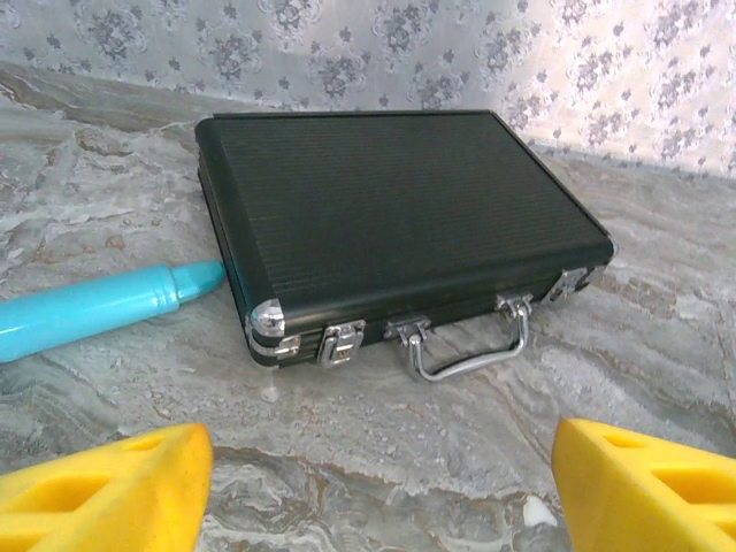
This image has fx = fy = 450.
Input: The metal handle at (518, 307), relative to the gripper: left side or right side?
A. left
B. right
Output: B
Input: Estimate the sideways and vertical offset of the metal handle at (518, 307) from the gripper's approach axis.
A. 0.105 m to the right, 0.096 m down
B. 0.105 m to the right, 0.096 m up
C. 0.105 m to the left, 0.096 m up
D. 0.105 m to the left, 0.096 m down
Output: A
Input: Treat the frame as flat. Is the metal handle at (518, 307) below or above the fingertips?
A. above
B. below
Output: A
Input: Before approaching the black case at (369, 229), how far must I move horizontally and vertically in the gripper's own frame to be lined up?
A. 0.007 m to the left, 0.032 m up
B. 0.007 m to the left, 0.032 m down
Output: B
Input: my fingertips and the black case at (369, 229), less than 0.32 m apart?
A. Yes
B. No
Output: A
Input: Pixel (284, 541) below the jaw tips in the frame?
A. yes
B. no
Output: A
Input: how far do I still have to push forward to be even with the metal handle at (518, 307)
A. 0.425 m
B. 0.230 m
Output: B
